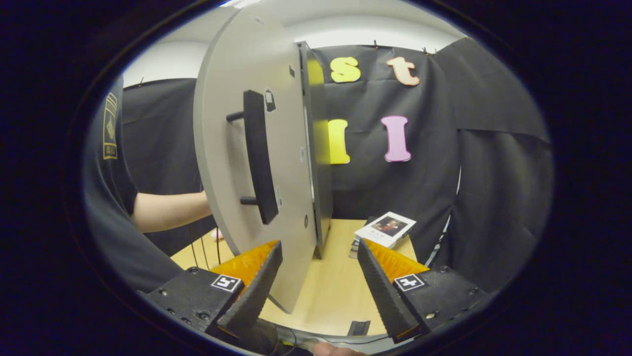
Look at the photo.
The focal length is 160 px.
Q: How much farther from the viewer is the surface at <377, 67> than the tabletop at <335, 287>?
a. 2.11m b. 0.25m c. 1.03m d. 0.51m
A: b
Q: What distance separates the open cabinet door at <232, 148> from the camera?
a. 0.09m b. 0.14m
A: b
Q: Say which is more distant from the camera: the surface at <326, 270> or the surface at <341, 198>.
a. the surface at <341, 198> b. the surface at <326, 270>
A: a
